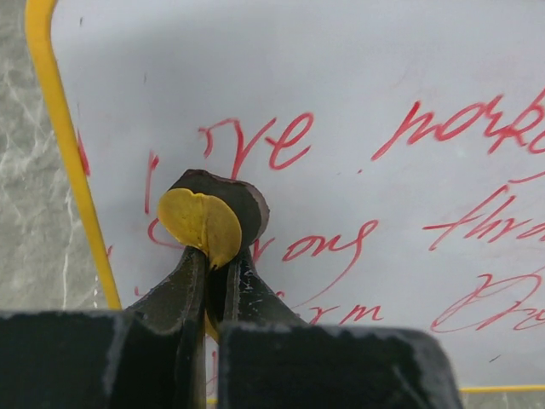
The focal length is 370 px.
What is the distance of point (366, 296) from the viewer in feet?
0.61

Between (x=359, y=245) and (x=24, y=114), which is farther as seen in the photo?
(x=24, y=114)

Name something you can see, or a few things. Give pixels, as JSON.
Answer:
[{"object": "whiteboard", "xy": [390, 77]}]

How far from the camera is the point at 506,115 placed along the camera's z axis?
14.0 cm

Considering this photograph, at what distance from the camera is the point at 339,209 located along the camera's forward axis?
0.15 m

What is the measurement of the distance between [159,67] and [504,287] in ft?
0.64

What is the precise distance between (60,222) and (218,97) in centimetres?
21.4

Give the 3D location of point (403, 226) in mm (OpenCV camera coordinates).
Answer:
(56, 9, 164)

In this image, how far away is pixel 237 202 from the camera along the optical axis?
0.12m

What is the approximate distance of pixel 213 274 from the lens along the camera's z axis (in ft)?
0.35

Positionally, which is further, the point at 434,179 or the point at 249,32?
the point at 434,179

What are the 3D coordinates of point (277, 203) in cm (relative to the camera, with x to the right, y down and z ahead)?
(0.2, 0.0, 14.9)

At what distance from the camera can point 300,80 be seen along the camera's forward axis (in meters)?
0.12

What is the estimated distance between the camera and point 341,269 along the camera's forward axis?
174 mm

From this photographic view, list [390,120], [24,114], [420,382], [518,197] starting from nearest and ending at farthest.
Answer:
[420,382]
[390,120]
[518,197]
[24,114]

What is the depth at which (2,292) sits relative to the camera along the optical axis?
0.24 m

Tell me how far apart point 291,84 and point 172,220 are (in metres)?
0.06

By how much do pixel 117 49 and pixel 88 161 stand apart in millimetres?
41
